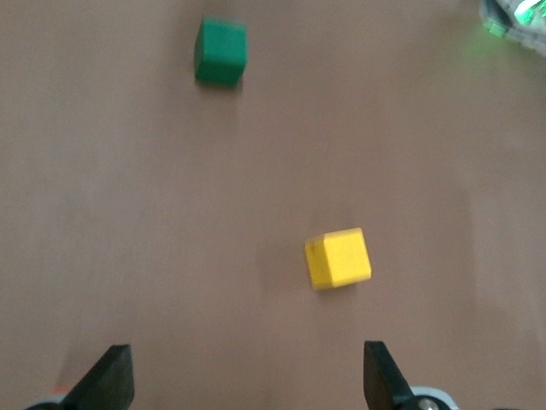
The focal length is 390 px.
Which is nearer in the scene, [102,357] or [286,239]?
[102,357]

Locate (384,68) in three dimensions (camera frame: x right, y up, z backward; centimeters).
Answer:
(16.5, 20.4, -57.8)

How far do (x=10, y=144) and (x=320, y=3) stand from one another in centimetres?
44.5

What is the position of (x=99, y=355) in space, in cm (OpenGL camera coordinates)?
(-15.7, -13.6, -35.2)

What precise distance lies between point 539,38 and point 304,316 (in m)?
0.68

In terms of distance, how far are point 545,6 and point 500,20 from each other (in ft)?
0.22

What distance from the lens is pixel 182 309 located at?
0.39m

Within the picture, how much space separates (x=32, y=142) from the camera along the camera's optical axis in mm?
379

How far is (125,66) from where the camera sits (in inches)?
17.12

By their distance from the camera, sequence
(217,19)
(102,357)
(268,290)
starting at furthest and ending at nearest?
(217,19) > (268,290) > (102,357)

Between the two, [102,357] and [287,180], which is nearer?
[102,357]

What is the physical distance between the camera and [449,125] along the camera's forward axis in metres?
0.60

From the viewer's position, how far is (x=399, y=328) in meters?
0.47

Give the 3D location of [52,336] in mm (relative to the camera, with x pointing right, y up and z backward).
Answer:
(-194, -116, -343)

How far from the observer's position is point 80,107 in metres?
0.41

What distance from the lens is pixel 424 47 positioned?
2.050 ft

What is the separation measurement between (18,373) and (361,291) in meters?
0.35

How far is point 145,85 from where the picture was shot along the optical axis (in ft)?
1.44

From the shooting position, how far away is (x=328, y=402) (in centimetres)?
41.6

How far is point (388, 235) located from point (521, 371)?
0.26 meters

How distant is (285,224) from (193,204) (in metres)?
0.11

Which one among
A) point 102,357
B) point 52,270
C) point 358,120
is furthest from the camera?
point 358,120

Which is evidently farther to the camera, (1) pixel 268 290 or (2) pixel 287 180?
(2) pixel 287 180
